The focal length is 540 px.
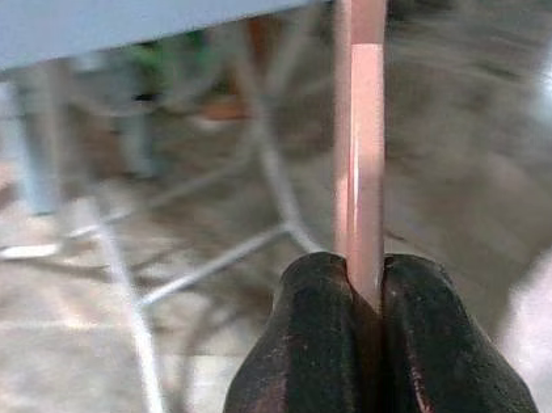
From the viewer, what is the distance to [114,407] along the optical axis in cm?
90.0

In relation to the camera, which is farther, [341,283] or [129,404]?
[129,404]

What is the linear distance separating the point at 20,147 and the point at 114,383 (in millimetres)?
528

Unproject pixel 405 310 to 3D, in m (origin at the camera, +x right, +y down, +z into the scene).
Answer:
(0.018, 0.014, 0.071)

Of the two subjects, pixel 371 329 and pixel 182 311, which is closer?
pixel 371 329

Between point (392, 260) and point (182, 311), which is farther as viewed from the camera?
point (182, 311)

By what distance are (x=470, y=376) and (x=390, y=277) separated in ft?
0.075

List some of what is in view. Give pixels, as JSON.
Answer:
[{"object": "pink hanger", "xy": [362, 96]}]

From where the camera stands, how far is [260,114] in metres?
0.958

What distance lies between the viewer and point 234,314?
3.397ft

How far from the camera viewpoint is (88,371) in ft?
3.124

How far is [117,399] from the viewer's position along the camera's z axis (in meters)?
0.912

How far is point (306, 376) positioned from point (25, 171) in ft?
4.046

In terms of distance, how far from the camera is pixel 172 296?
3.514ft

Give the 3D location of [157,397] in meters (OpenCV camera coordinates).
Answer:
(-0.185, 0.302, 0.846)

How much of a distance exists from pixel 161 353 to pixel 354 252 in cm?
95.1

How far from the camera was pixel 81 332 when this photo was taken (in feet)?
3.327

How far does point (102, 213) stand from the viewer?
2.683 ft
